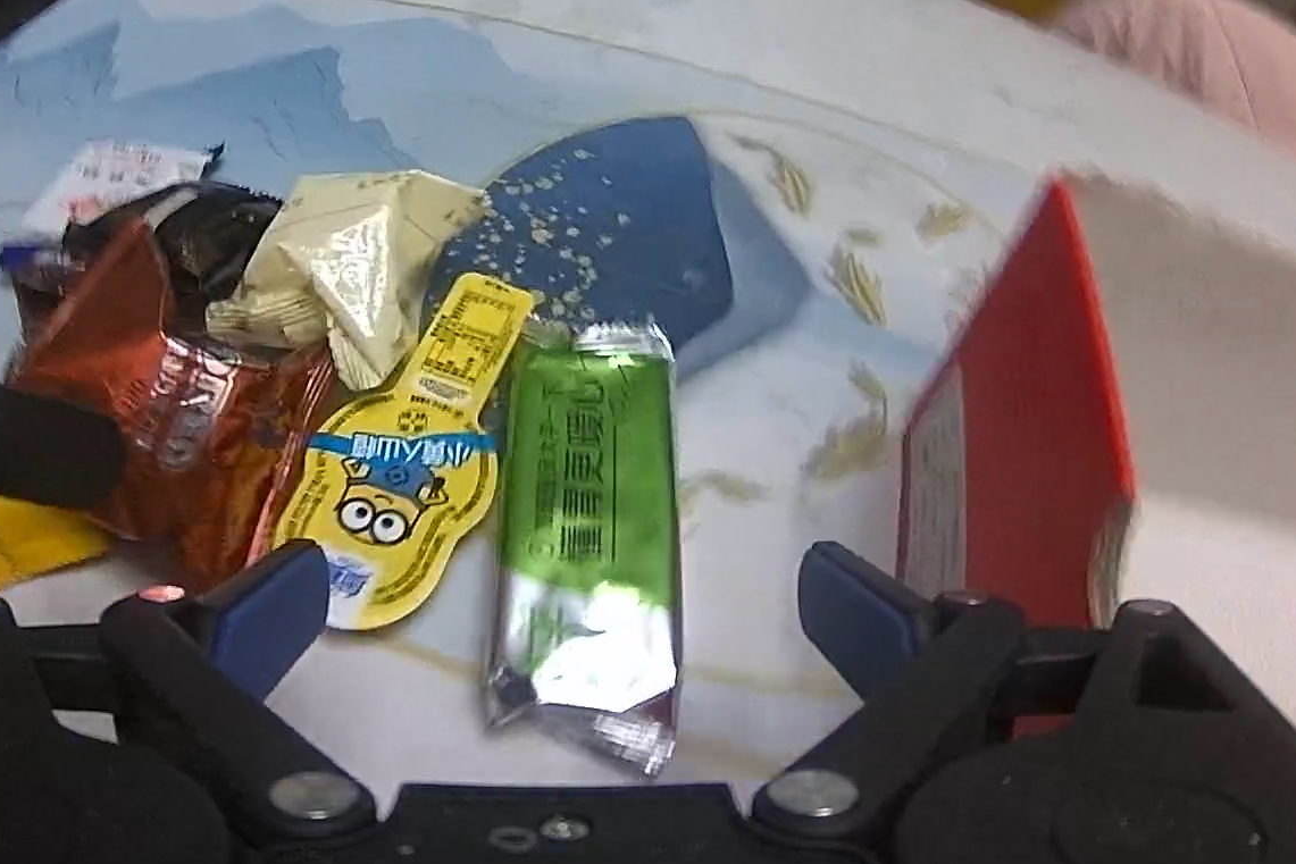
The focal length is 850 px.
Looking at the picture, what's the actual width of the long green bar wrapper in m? 0.045 metres
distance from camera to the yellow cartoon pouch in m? 0.223 metres
